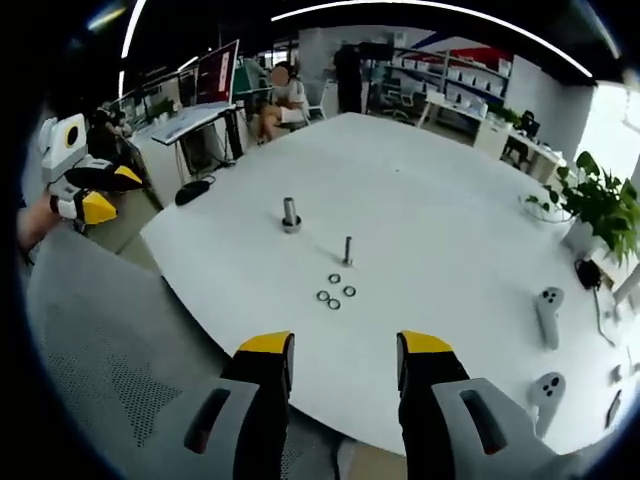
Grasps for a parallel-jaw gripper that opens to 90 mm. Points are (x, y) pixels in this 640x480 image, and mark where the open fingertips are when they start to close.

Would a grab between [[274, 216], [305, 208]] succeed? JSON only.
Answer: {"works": true}

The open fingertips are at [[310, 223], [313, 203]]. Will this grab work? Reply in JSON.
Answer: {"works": false, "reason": "misses"}

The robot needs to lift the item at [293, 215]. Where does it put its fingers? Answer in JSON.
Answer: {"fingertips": [[279, 217], [301, 210]]}

